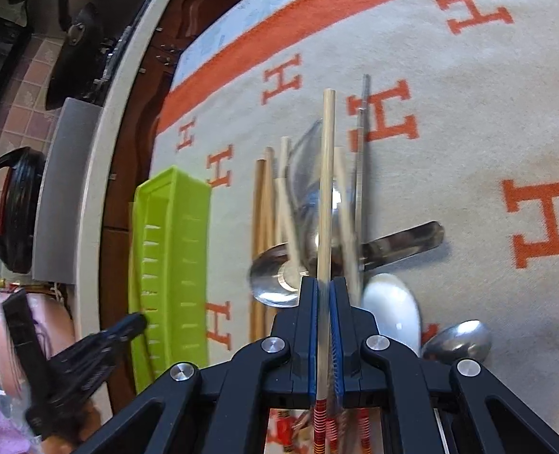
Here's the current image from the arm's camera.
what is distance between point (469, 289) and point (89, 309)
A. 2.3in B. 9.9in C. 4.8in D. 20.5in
D.

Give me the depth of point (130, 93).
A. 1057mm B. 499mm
B.

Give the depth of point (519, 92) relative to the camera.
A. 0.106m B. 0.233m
A.

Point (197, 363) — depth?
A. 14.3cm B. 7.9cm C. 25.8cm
C.

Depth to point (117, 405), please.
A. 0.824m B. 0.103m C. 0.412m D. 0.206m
C.

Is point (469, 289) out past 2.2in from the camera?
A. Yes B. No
A.

